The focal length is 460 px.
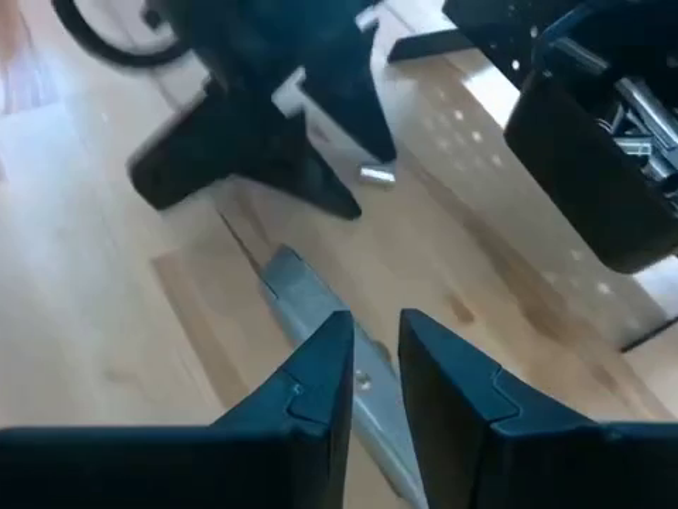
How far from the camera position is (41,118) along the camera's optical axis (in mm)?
270

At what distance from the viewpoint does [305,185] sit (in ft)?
0.80

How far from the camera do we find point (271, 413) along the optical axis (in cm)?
6.2

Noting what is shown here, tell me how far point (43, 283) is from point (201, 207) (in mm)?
83

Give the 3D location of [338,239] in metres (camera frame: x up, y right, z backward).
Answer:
(0.008, 0.000, -0.258)

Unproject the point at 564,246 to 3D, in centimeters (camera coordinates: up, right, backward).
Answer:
(0.5, 14.0, -28.3)

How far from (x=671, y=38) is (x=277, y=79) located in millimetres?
200

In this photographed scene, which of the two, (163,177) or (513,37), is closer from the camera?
(163,177)

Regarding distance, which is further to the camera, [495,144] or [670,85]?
[495,144]

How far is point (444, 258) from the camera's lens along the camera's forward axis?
263mm

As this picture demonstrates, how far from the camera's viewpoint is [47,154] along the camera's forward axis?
10.10 inches

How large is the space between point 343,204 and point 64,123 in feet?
0.56

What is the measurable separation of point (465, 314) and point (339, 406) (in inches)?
7.38

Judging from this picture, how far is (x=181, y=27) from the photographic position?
208mm

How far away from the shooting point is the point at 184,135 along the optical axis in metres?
0.18

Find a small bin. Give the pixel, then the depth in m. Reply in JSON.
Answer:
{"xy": [633, 127], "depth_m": 0.204}

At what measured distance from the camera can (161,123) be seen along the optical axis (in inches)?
11.12

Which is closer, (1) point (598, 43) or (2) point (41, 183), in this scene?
(1) point (598, 43)
